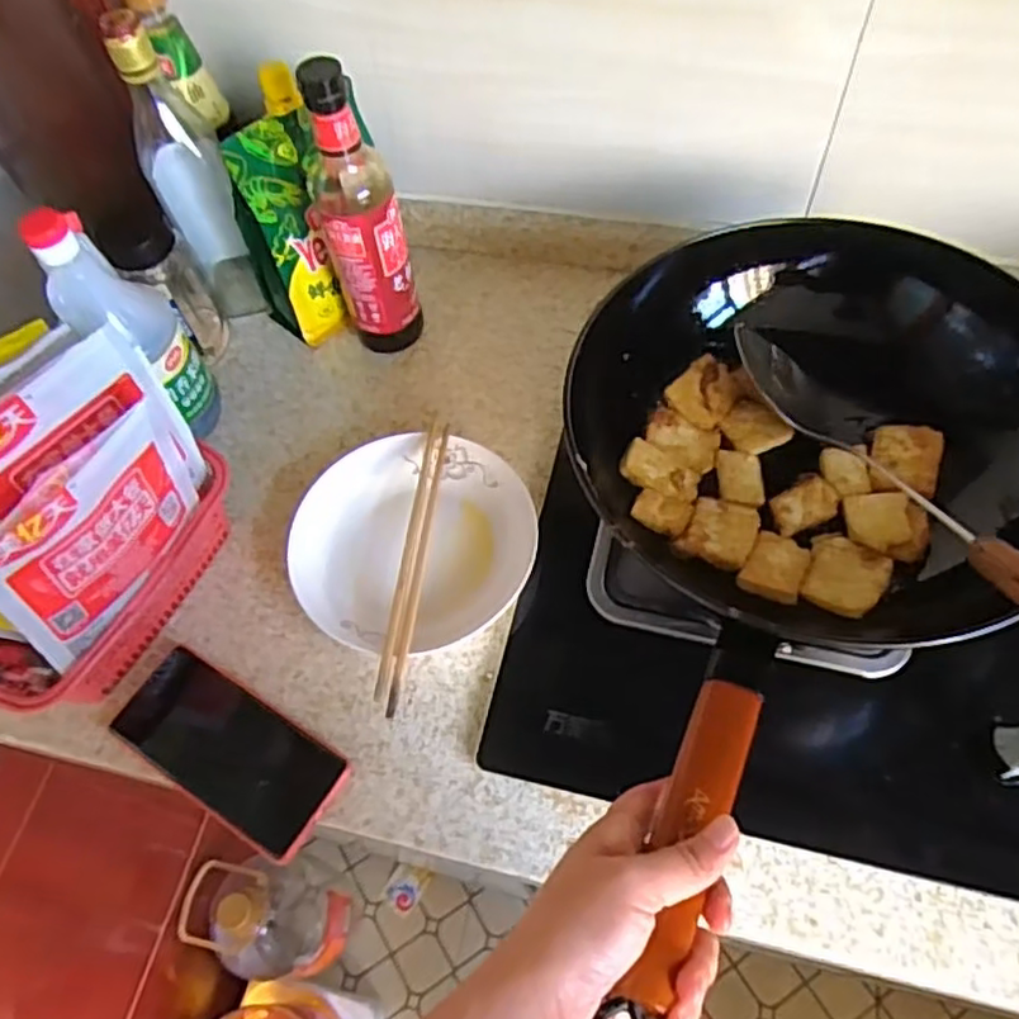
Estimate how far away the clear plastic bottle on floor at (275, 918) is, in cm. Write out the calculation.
Opposite edges: (177, 918), (351, 918)
Actual size ≈ 23.3 cm
Apparent size = 351 - 177 = 174 px
Focal length ≈ 800 px
Distance = focal length * actual size / apparent size = 800 * 23.3 / 174 = 107.1 cm
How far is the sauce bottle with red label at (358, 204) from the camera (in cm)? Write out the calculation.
Opposite edges: (311, 56), (398, 352)
Actual size ≈ 24.3 cm
Apparent size = sqrt((398 - 311)^2 + (352 - 56)^2) = 309 px
Distance = focal length * actual size / apparent size = 800 * 24.3 / 309 = 62.9 cm
